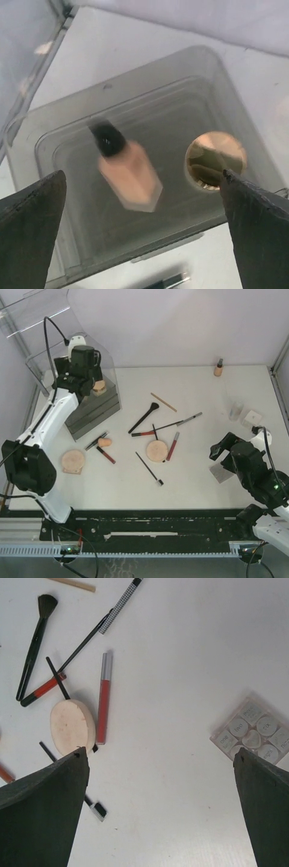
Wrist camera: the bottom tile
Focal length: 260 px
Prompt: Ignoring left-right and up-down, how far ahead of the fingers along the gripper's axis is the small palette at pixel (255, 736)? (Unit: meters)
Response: 0.082

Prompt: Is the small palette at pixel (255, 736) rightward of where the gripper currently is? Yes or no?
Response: yes

